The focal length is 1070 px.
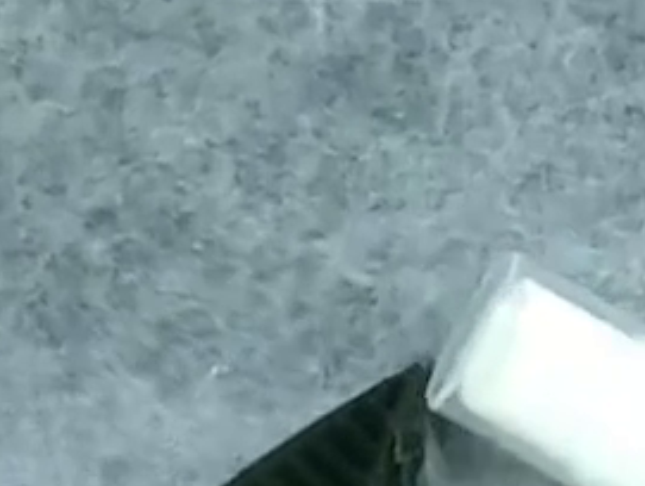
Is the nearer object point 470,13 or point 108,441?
point 470,13

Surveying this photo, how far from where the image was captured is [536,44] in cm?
10.4

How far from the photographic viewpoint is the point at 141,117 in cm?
11.4

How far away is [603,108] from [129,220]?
0.051 metres

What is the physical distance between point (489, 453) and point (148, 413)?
39mm

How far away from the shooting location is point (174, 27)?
0.110 m

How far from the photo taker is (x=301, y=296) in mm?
117

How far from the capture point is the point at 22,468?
0.430 ft

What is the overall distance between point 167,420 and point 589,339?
0.050 metres

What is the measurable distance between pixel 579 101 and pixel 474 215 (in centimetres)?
1.6

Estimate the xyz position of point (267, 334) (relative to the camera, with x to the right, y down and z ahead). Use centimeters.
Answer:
(-0.6, 1.0, 12.0)

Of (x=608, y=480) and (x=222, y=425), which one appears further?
(x=222, y=425)

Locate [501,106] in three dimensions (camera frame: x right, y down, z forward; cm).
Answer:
(1.8, -1.4, 10.6)

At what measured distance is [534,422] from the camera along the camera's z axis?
106 millimetres

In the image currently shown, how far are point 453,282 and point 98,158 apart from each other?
0.039m

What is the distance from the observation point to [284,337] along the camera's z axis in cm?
12.0

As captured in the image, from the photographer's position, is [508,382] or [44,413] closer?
[508,382]

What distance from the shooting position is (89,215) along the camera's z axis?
119 millimetres

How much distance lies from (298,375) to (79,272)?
2.6 cm

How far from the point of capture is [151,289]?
0.120 meters

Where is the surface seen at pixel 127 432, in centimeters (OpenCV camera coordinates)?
(-2.2, 2.2, 12.7)
